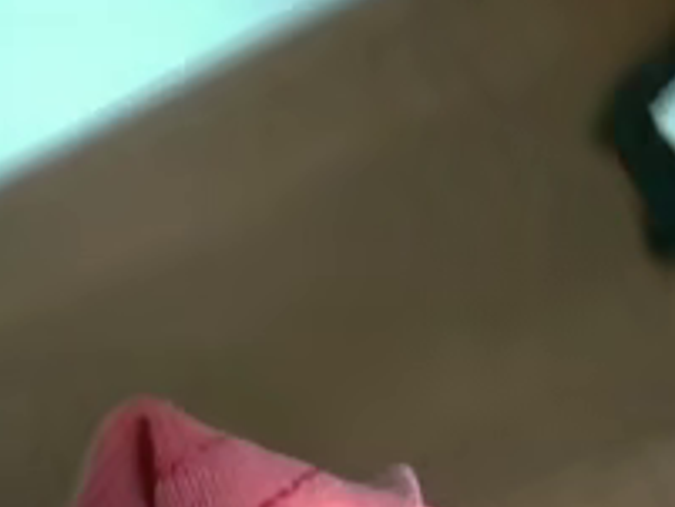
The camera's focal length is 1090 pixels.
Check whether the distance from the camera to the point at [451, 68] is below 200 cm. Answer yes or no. yes
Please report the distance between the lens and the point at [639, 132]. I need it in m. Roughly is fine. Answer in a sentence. The camera is separated from the point at [639, 132] by 0.71 m.
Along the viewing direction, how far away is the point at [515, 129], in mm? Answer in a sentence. Relative to the camera, the point at [515, 129] sits at a depth of 743 mm.
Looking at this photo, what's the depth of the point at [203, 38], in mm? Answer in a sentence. In this image, the depth of the point at [203, 38] is roughly 846 mm.
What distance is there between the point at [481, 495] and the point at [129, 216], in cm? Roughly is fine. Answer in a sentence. The actual distance between the point at [481, 495] and the point at [129, 216] is close to 33 cm.
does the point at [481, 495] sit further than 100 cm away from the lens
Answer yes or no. no
